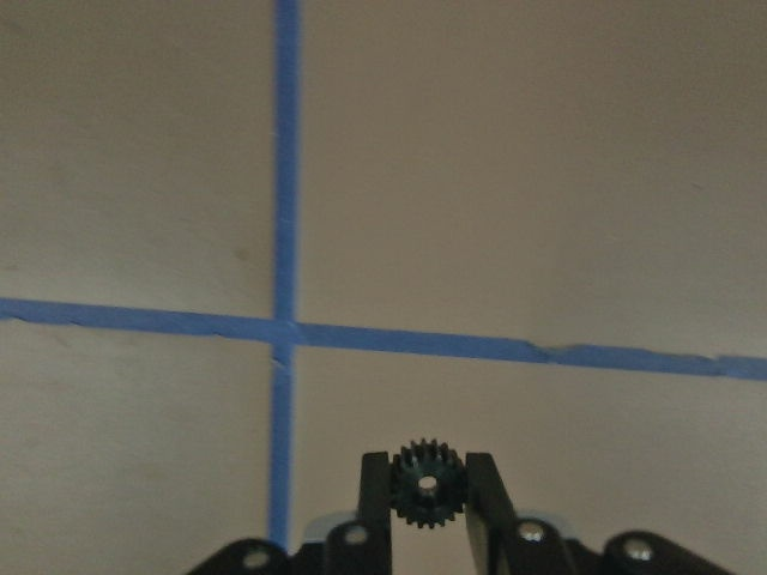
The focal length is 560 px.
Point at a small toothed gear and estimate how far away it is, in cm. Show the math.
Pixel: (427, 470)
Endpoints: (429, 442), (429, 526)
Size in pixels = 526 − 442 = 84 px
Real size ≈ 2.2 cm
Depth = focal length × real size / size in pixels = 560 × 2.2 / 84 = 14.7 cm
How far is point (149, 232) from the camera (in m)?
0.233
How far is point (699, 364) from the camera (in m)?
0.243
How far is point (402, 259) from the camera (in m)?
0.235
